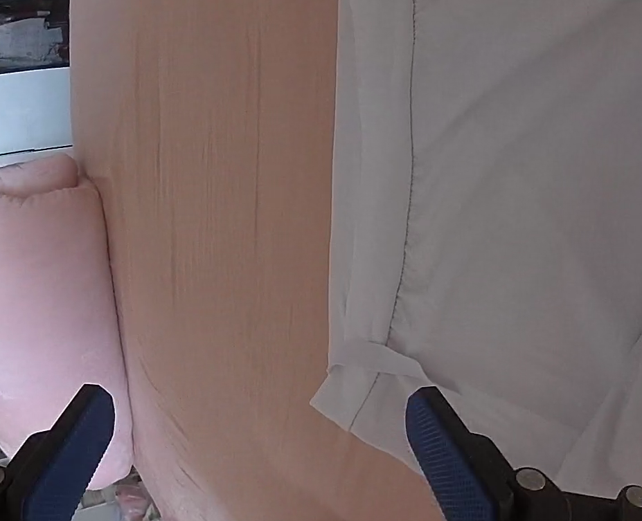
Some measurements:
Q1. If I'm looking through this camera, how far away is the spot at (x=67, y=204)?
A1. It's 73 cm away.

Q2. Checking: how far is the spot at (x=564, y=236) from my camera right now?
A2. Roughly 15 cm from the viewpoint.

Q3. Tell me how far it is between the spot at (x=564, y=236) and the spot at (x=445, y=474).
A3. Somewhere around 11 cm.

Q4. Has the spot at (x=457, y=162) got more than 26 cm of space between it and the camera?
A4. No

